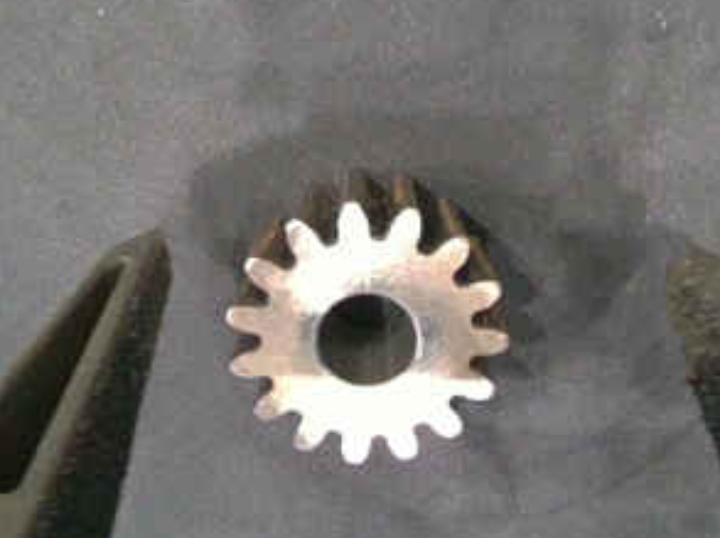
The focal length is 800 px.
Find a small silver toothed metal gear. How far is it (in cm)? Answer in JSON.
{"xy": [396, 278], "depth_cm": 10.8}
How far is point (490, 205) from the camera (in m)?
0.134
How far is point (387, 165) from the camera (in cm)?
13.2
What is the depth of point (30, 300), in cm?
14.1
